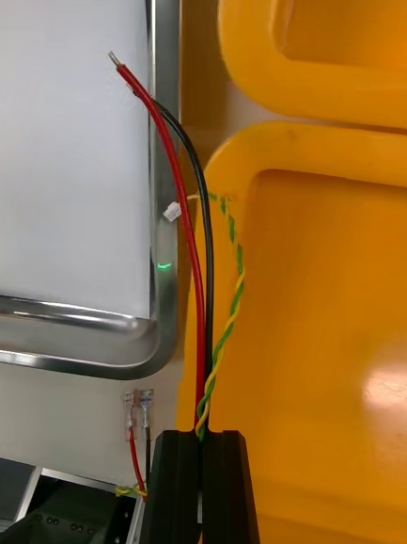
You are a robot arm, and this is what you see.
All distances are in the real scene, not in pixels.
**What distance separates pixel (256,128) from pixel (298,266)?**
About 10.3cm, straight-line.

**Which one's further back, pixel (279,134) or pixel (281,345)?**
That's pixel (281,345).

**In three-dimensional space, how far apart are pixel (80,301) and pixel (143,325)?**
Straight line: 4.4cm.

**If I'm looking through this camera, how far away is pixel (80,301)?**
Its depth is about 23.4cm.

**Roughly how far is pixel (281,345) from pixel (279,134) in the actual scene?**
About 14.3cm.

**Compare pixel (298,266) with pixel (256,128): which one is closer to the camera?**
Going with pixel (256,128).

